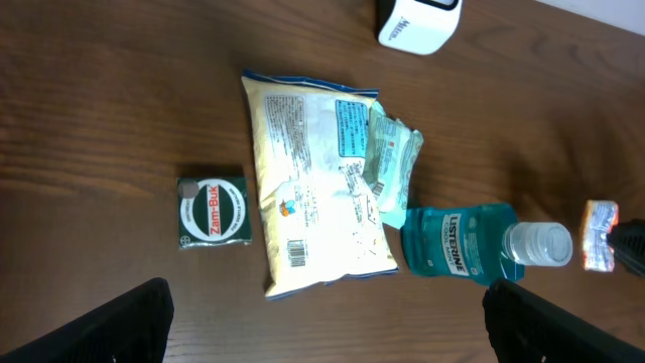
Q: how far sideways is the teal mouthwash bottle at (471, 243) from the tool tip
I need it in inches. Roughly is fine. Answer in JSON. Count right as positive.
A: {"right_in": 5}
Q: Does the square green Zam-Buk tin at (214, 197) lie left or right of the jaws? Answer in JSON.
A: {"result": "left"}
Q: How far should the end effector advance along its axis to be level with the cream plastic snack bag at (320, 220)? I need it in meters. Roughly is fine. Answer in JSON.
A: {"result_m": 0.19}
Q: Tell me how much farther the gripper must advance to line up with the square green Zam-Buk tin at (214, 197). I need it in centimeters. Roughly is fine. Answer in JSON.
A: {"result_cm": 19}
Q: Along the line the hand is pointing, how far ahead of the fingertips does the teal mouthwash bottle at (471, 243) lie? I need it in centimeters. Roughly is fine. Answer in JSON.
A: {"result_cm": 16}
